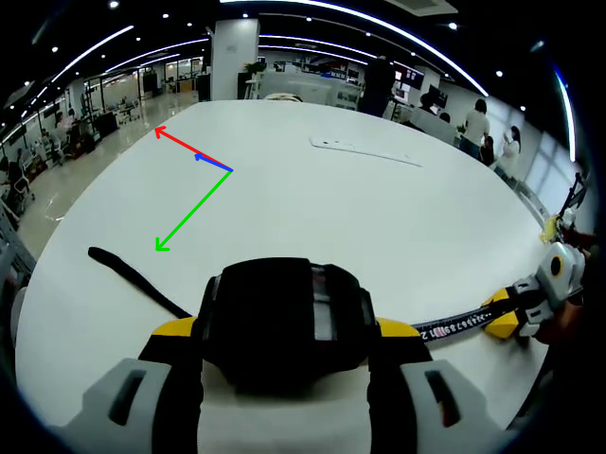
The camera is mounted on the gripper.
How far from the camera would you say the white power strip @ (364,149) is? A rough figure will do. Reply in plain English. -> The range from the camera to the white power strip @ (364,149) is 41 cm.
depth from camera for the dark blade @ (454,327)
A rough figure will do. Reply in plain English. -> The dark blade @ (454,327) appears at a camera distance of 13 cm.
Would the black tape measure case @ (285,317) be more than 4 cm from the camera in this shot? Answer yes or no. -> yes
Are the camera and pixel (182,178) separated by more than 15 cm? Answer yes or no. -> yes
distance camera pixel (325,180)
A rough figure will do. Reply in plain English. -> Pixel (325,180) has a depth from the camera of 29 cm.
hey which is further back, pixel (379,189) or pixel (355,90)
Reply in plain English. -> Depth comparison of pixel (379,189) and pixel (355,90): the farther is pixel (355,90).
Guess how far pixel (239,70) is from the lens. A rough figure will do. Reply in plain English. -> Pixel (239,70) appears at a camera distance of 351 cm.
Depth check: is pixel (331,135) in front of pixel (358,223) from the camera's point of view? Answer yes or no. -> no
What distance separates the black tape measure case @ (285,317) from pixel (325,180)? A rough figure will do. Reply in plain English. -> A string stretched from the black tape measure case @ (285,317) to pixel (325,180) would measure 25 cm.
